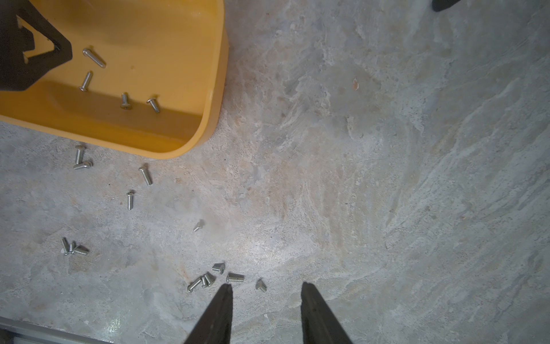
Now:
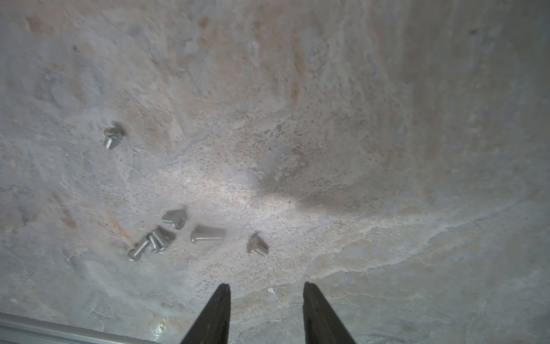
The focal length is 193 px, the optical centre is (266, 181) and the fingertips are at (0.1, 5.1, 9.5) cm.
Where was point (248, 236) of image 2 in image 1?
[256, 280]
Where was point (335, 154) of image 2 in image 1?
[300, 242]
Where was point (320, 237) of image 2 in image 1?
[293, 282]
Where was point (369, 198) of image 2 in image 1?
[316, 263]
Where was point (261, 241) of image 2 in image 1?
[263, 283]
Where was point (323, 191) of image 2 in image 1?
[295, 258]
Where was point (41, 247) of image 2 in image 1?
[129, 282]
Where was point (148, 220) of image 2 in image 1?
[202, 268]
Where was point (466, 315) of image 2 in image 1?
[374, 334]
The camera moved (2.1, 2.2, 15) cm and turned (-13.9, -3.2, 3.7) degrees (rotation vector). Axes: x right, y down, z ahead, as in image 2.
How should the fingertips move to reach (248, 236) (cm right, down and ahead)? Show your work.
Match in image 1: (256, 280)
Lens distortion: small, but non-square pixels can throw off triangulation
Estimated depth ≈ 14.3 cm
Right of the camera ≈ -1.3 cm
Down from the camera ≈ 3.8 cm
Offset = (right, down, depth) − fingertips = (-1.3, 3.8, 14.3) − (0.1, 5.1, 9.5) = (-1.4, -1.3, 4.8) cm
Between the fingers? no
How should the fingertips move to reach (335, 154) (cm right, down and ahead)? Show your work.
Match in image 1: (300, 242)
Lens distortion: small, but non-square pixels can throw off triangulation
Estimated depth ≈ 11.4 cm
Right of the camera = (x − centre x) × depth / focal length = (335 − 266) × 11.4 / 193 = 4.1 cm
Down from the camera = (y − centre y) × depth / focal length = (154 − 181) × 11.4 / 193 = -1.6 cm
Offset = (right, down, depth) − fingertips = (4.1, -1.6, 11.4) − (0.1, 5.1, 9.5) = (4.0, -6.7, 1.9) cm
Between the fingers? no
